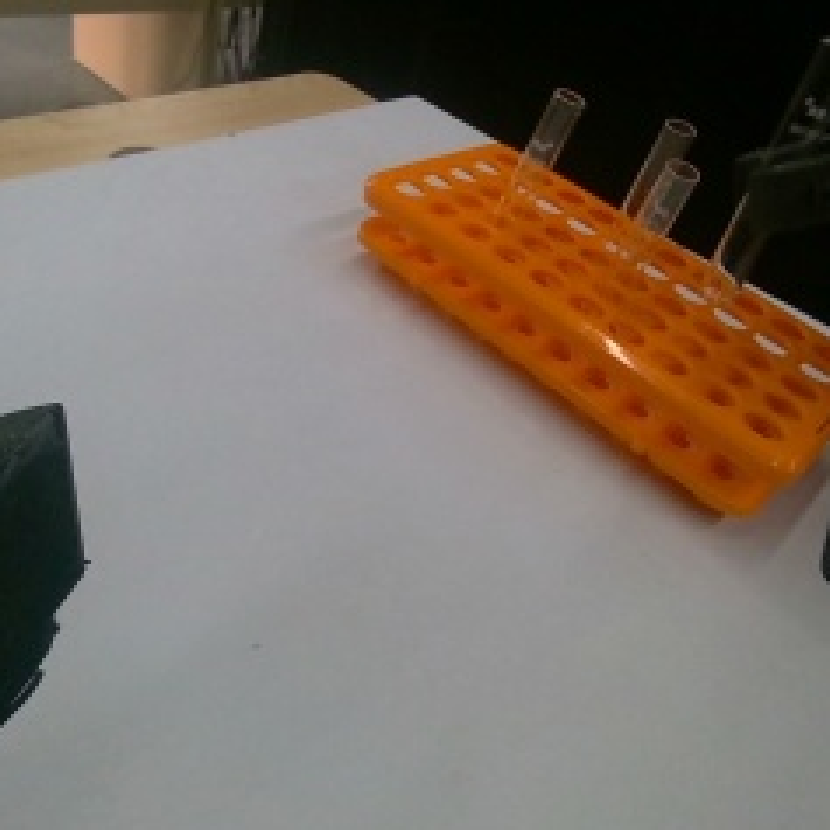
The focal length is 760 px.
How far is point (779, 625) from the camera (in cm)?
29.4
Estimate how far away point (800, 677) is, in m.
0.278
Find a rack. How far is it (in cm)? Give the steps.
Pixel: (611, 320)
Edges: (409, 165), (816, 457)
Apparent span = sqrt((816 - 409)^2 + (457 - 165)^2) = 501 px
Real span: about 24.2 cm
Depth = focal length * real span / apparent span = 760 * 24.2 / 501 = 36.7 cm
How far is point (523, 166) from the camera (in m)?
0.363
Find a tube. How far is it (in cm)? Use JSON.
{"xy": [803, 117], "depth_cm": 27.6}
